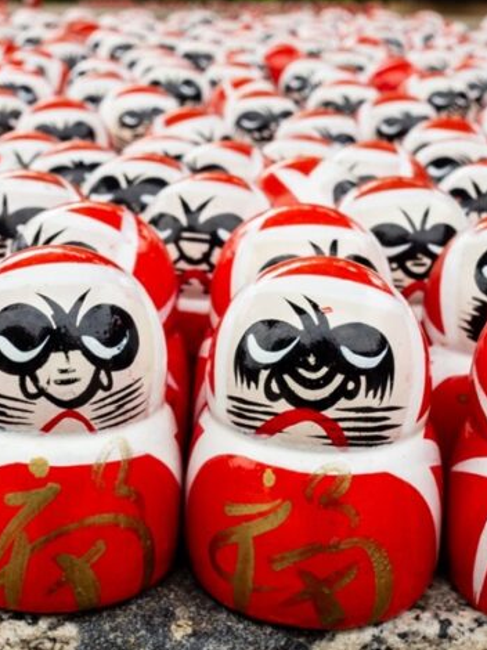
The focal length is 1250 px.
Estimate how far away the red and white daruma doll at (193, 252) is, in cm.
29.9
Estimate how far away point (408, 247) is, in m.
0.286
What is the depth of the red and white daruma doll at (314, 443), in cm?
21.6
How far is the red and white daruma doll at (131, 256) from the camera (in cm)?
27.0
